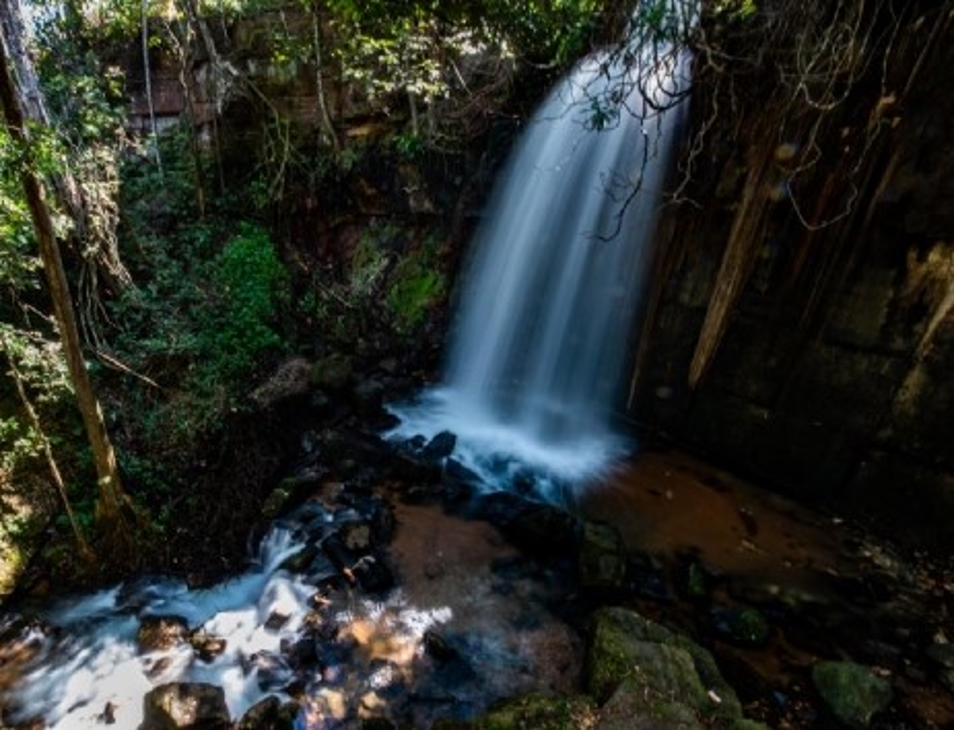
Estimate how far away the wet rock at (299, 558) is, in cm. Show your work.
Endpoints: (287, 570), (317, 547)
Real span ≈ 34.1 cm
Apparent span = √((317 - 287)² + (570 - 547)²) = 38 px
Focal length ≈ 520 px
Distance from the camera = focal length × real span / apparent span = 520 × 34.1 / 38 = 466.6 cm
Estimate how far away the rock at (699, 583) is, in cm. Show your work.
Endpoints: (698, 562), (698, 600)
Real span ≈ 33.7 cm
Apparent span = 600 - 562 = 38 px
Distance from the camera = focal length × real span / apparent span = 520 × 33.7 / 38 = 461.2 cm
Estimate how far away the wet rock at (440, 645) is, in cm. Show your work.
Endpoints: (424, 633), (454, 659)
Real span ≈ 30.1 cm
Apparent span = √((454 - 424)² + (659 - 633)²) = 40 px
Distance from the camera = focal length × real span / apparent span = 520 × 30.1 / 40 = 391.3 cm
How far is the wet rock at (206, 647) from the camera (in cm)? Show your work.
Endpoints: (189, 636), (224, 651)
Real span ≈ 29.5 cm
Apparent span = √((224 - 189)² + (651 - 636)²) = 38 px
Distance from the camera = focal length × real span / apparent span = 520 × 29.5 / 38 = 403.7 cm
